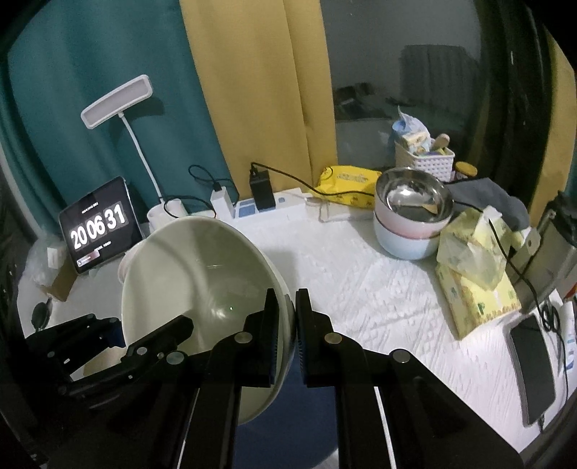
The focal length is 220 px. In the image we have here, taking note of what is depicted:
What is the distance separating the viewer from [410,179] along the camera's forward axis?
0.951ft

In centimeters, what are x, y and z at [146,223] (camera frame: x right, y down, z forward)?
(-37.7, -3.4, 51.5)

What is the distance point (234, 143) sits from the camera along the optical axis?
0.386 m

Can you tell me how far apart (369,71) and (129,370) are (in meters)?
0.740

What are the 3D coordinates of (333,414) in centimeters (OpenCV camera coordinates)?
(5.1, 19.2, 17.6)

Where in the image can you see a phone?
(530, 364)

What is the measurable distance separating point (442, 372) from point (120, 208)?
66.7 centimetres

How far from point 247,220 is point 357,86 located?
1.594ft

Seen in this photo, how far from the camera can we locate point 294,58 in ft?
0.902

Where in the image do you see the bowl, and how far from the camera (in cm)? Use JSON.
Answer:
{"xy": [202, 278], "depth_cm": 15.9}

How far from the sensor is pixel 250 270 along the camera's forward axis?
5.95 inches

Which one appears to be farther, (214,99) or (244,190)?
(244,190)

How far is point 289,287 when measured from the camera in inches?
12.62

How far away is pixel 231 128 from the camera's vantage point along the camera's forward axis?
363 millimetres

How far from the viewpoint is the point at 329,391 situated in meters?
0.199

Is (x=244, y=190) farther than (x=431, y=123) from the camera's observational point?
No

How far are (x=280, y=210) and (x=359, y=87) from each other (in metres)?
0.439

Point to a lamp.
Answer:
(115, 97)

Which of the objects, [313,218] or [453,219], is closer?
[453,219]

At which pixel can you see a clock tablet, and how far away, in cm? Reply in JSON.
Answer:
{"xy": [99, 229], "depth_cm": 40.6}

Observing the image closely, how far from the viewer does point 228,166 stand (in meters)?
0.427
